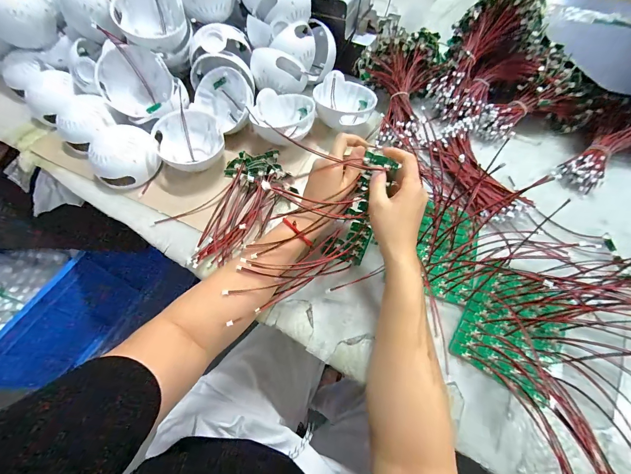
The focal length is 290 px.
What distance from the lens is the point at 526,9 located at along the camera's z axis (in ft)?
1.629

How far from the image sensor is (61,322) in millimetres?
706

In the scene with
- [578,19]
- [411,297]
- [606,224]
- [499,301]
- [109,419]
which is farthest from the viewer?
[578,19]

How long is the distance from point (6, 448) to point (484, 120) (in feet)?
2.401

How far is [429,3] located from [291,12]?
541mm

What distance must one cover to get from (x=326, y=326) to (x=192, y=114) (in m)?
0.417

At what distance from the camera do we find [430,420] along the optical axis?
300mm

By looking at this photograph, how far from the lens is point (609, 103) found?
21.37 inches

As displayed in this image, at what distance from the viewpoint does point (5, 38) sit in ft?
1.761

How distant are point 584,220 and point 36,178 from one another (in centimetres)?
112.8

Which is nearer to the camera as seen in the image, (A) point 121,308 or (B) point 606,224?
(B) point 606,224

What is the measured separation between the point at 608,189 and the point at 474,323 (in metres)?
0.371

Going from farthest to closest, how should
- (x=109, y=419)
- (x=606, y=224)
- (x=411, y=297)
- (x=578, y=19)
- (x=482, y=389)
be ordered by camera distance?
1. (x=578, y=19)
2. (x=606, y=224)
3. (x=482, y=389)
4. (x=411, y=297)
5. (x=109, y=419)

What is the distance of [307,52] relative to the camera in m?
0.551

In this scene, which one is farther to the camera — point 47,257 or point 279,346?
point 47,257

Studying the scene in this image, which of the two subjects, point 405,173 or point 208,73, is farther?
point 208,73

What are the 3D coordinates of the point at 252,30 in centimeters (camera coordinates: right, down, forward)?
(-11.6, -38.1, 54.0)

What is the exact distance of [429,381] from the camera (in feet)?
1.038

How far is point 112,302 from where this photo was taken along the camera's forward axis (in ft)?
2.521

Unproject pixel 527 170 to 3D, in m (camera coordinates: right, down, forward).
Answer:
(0.385, -0.121, 0.533)

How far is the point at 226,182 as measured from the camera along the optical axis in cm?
50.8

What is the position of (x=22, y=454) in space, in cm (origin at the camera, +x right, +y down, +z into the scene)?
(-20.0, 14.8, 20.0)

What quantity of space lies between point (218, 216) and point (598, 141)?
2.245 ft
